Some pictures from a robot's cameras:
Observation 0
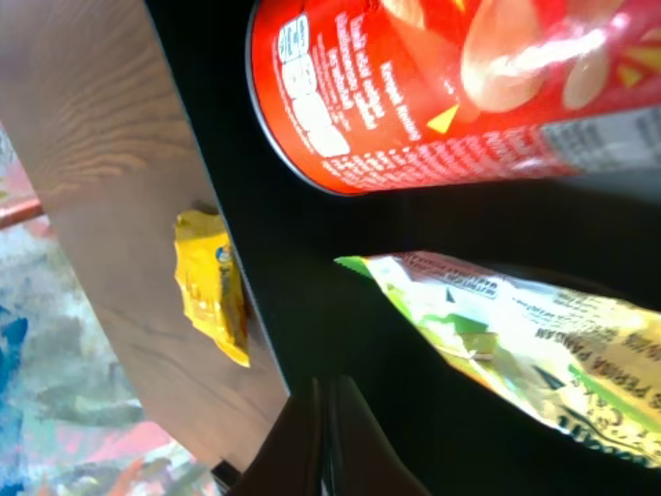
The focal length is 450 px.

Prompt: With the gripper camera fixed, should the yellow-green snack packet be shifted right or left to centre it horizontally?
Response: left

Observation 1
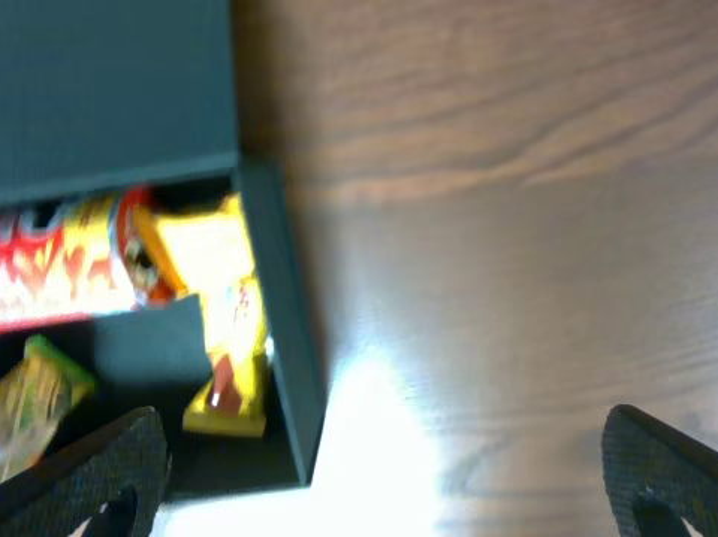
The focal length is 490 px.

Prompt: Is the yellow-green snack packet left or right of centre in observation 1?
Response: left

